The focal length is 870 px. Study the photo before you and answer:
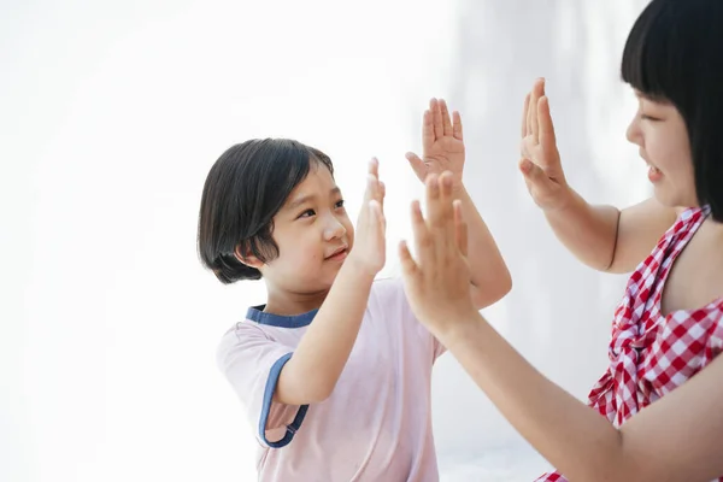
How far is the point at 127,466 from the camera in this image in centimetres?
208

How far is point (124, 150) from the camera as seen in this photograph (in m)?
2.05

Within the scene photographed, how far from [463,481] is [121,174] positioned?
110 centimetres

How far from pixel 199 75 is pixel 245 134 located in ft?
0.58

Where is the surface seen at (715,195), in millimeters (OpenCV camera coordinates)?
(347, -44, 858)

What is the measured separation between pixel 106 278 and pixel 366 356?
1.01 metres

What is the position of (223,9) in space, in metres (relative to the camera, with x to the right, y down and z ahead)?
(-0.33, -0.56, 2.11)

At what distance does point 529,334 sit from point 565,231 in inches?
45.8

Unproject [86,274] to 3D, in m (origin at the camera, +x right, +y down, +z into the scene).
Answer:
(-0.64, 0.08, 2.04)

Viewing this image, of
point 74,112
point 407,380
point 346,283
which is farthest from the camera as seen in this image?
point 74,112

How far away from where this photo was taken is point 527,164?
115 centimetres

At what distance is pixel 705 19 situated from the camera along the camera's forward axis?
0.85 metres

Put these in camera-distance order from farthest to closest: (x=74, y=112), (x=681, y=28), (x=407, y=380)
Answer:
1. (x=74, y=112)
2. (x=407, y=380)
3. (x=681, y=28)

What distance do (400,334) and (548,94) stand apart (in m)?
1.30

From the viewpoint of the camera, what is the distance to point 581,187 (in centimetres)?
239

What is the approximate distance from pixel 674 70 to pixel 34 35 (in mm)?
1587

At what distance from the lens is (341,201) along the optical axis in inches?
51.2

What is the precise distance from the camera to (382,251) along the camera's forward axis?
987 millimetres

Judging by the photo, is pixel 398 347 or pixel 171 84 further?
pixel 171 84

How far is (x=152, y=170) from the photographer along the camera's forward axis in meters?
2.06

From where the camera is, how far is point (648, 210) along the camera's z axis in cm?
128

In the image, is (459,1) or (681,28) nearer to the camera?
(681,28)
